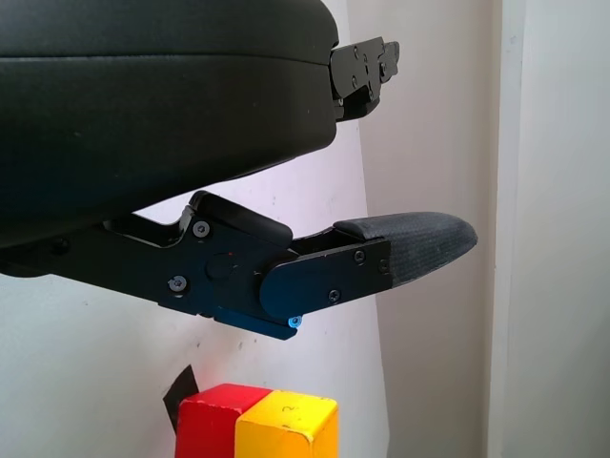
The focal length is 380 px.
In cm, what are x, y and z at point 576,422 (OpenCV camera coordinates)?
(44.5, 32.1, 60.7)

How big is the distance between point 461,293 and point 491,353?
0.372 feet

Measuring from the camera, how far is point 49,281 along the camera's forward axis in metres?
0.156

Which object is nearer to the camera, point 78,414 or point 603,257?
point 78,414

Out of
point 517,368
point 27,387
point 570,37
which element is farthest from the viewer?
point 517,368

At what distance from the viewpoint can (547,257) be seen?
1.756ft

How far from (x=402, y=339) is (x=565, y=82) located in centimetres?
46.4

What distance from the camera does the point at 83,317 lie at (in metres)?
0.170

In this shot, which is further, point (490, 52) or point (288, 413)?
point (490, 52)

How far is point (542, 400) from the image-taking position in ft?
2.019

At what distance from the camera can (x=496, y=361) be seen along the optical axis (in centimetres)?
60.5

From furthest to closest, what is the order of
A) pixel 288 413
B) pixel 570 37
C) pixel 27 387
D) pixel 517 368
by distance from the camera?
pixel 517 368 > pixel 570 37 > pixel 288 413 > pixel 27 387

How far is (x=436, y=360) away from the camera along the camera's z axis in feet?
2.182

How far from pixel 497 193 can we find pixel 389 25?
27.5cm

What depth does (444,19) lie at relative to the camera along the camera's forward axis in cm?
48.6

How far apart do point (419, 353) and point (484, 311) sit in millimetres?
144

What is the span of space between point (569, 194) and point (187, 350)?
518mm

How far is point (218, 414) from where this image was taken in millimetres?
214

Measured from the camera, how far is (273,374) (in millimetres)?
336

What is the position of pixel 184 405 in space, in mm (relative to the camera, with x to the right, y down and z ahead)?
(-72, 108, 223)

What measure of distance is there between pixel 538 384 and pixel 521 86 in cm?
47.0

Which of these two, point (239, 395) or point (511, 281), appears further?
point (511, 281)

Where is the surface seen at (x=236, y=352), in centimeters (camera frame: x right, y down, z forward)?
(-5.1, 9.7, 28.5)
